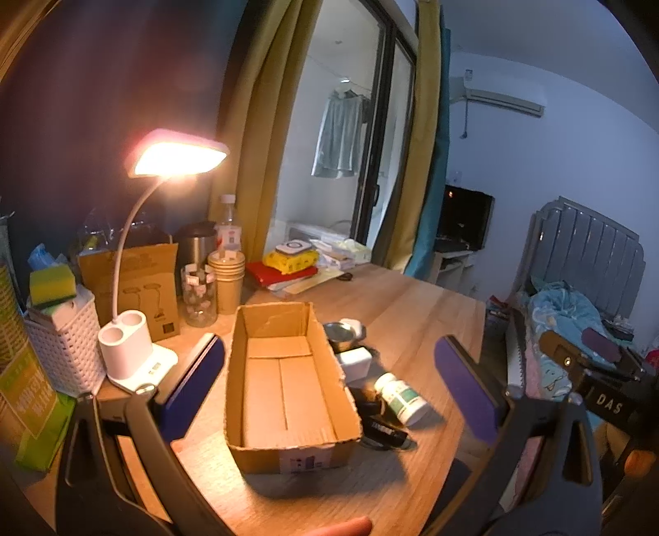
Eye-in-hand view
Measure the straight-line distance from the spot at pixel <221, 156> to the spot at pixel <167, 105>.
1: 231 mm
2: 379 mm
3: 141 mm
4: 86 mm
1

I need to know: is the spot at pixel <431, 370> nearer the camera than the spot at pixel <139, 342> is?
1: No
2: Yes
1

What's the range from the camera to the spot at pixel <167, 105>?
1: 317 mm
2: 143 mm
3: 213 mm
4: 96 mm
1

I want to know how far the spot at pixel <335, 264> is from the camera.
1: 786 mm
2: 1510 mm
1

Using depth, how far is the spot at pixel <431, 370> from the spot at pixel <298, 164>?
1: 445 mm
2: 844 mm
2

